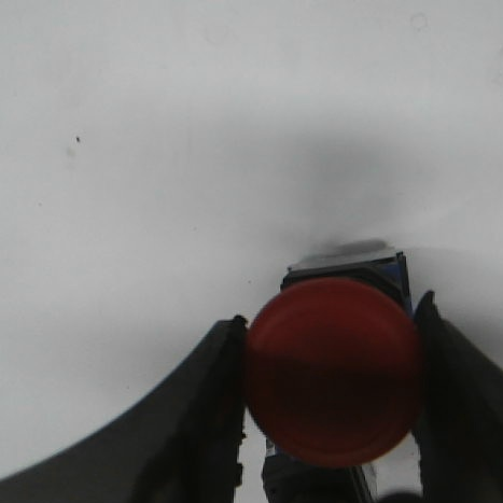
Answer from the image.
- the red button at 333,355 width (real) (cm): 3.7
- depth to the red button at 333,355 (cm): 10.9
